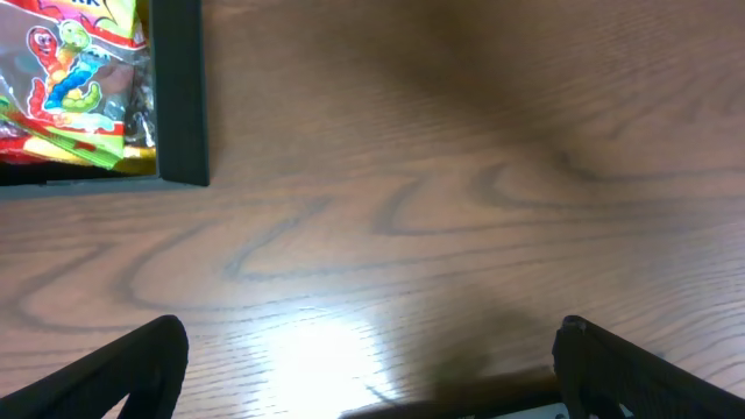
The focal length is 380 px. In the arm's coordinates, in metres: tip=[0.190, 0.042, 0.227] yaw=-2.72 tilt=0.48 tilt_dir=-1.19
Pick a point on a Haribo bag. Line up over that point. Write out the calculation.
Haribo bag: at (73, 48)
Going straight down, the gripper lands at: (364, 261)
Offset right in the image ≈ -0.193 m
Offset up in the image ≈ 0.146 m
Image right, in the arm's axes = (cos(yaw), sin(yaw)) = (cos(-2.72), sin(-2.72)) = (-0.912, -0.409)
Image up, in the arm's axes = (-sin(yaw), cos(yaw)) = (0.409, -0.912)
Move = offset right × image right + offset up × image up = -0.193 × (-0.912, -0.409) + 0.146 × (0.409, -0.912) = (0.236, -0.054) m
New position = tip + move = (0.190, 0.042) + (0.236, -0.054) = (0.426, -0.012) m
Distance to move = √(0.236² + (-0.054)²) = 0.242 m
Already lined up (within 0.02 m)? 0.242 ≥ 0.02, so no
